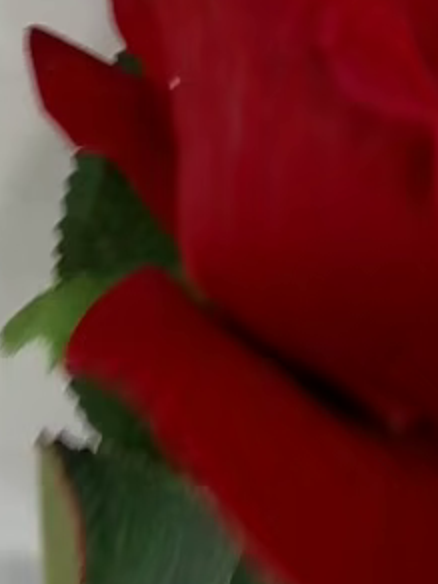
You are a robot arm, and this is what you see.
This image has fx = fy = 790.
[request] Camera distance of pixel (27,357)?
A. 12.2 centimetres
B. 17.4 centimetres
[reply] A. 12.2 centimetres
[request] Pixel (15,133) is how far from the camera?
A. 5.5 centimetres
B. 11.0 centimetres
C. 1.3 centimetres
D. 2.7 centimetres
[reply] B. 11.0 centimetres
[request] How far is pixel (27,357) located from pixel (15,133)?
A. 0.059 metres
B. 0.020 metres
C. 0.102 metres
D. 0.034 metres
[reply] D. 0.034 metres
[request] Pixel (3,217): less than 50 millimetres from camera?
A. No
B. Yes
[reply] A. No
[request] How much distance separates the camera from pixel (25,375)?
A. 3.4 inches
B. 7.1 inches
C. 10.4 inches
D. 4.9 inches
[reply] D. 4.9 inches
